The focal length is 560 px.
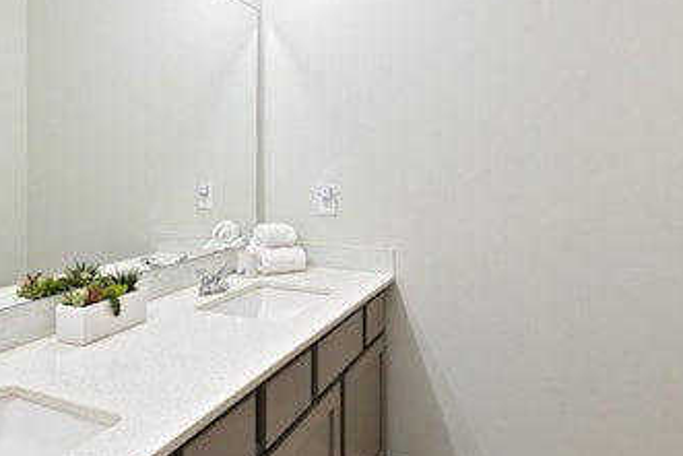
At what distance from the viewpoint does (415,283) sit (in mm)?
2274

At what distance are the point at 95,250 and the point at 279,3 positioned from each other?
1359 millimetres

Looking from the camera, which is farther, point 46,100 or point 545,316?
point 545,316

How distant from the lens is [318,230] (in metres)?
2.39

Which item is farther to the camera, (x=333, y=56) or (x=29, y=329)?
(x=333, y=56)

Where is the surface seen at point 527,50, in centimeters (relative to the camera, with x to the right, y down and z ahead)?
(64, -63, 204)

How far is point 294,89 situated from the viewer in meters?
2.35

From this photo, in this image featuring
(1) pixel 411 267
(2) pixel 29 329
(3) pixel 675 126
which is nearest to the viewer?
(2) pixel 29 329

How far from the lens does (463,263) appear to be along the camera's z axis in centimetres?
221

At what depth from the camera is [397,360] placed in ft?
7.69

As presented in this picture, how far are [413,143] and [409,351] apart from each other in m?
0.81

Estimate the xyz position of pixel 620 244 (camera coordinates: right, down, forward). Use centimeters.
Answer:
(90, 4, 204)

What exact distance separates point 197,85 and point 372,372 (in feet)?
4.14

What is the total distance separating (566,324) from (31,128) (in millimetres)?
1830

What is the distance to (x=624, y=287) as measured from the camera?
6.73ft

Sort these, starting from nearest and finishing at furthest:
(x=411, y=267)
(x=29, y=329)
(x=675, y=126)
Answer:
(x=29, y=329) < (x=675, y=126) < (x=411, y=267)

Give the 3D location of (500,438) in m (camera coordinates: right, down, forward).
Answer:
(0.55, 0.74, 2.25)

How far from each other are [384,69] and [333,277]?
0.84m

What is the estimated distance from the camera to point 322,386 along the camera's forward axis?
5.55ft

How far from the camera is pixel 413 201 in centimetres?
224

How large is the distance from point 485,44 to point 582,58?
32 cm

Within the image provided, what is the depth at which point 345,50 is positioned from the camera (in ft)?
7.41
